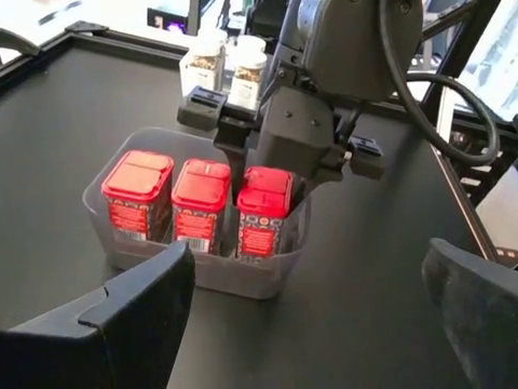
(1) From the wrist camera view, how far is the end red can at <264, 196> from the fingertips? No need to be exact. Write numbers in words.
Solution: Twenty-two centimetres
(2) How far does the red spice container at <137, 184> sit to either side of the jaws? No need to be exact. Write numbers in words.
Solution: Left: thirteen centimetres
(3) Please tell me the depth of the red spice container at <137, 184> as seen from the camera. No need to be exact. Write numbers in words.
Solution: Thirty-one centimetres
